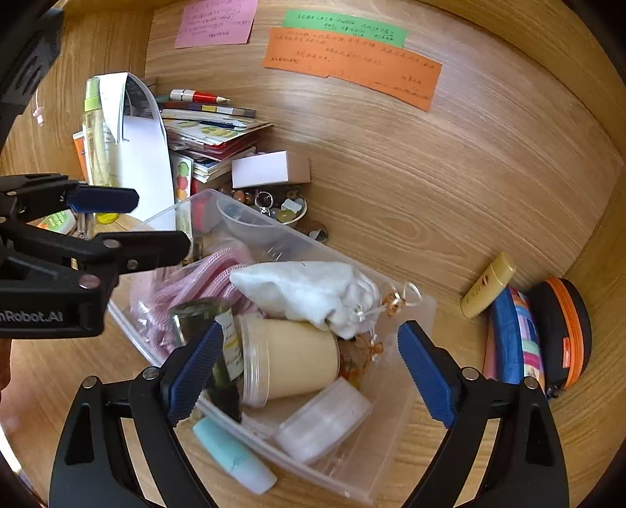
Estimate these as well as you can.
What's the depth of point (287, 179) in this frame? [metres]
0.239 m
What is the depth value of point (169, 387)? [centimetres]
6.1 cm
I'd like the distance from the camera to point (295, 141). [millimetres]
285 mm
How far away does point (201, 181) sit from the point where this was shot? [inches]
9.4 in
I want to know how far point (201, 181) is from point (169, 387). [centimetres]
23.1 cm
